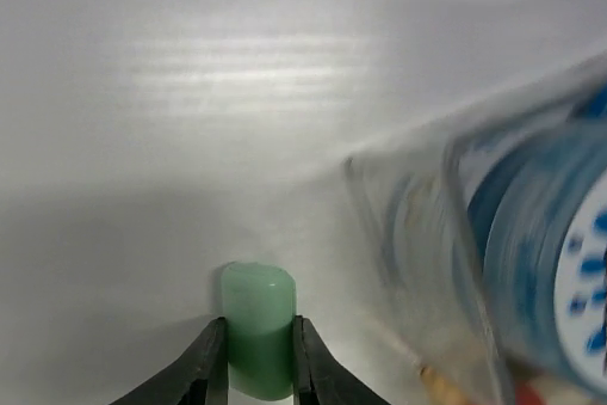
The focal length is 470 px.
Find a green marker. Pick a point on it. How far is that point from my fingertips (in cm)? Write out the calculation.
Where the fingertips would meet: pixel (262, 329), depth ≈ 14.9 cm
Green marker: pixel (256, 292), depth ≈ 14.1 cm
Ahead = object depth − fingertip depth = 14.1 − 14.9 = -0.8 cm
Right of the fingertips ≈ -0.1 cm
Down from the fingertips ≈ -1.2 cm
Distance = √(ahead² + right² + down²) = √((-0.8)² + (-0.1)² + (-1.2)²) = 1.4 cm
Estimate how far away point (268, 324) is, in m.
0.143
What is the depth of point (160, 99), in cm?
13.7
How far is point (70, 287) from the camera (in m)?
0.143
